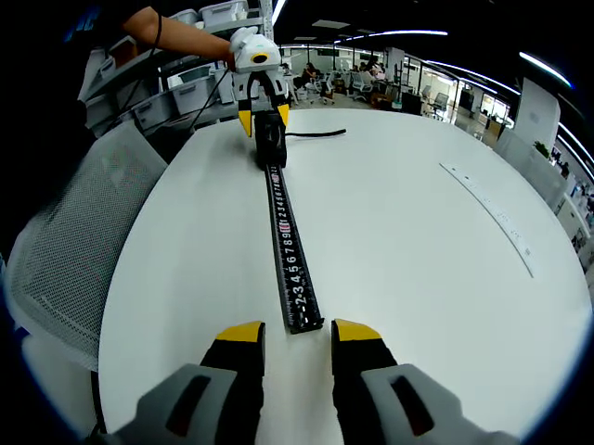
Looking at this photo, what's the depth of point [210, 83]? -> About 95.0 cm from the camera.
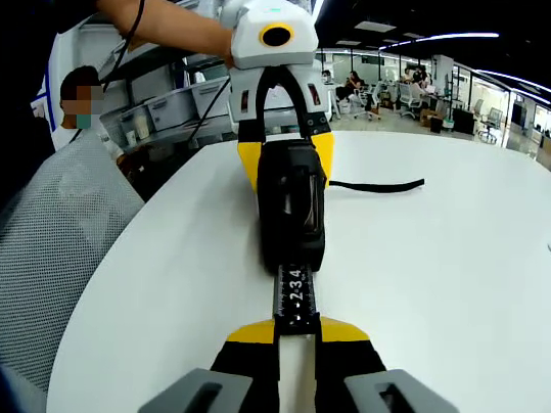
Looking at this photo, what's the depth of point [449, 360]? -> About 7.4 cm from the camera.
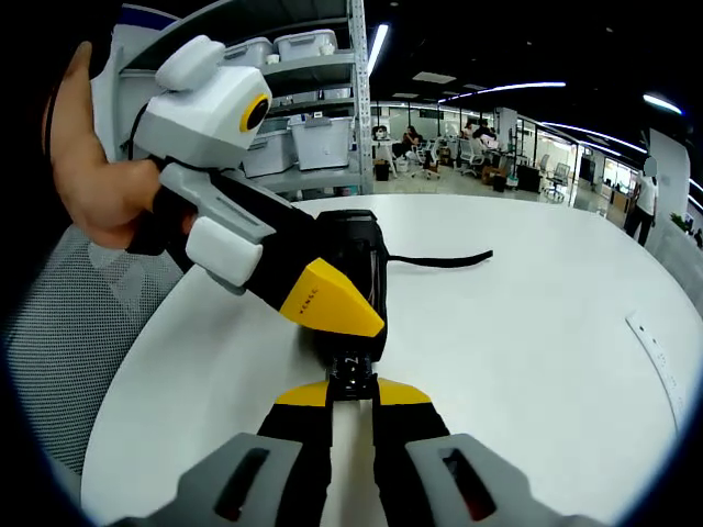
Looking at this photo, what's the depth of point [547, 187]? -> About 352.5 cm from the camera.
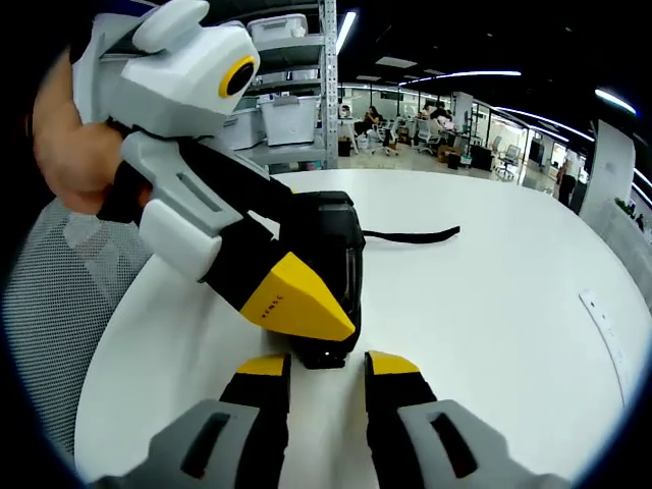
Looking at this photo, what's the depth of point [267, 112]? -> About 87.8 cm from the camera.
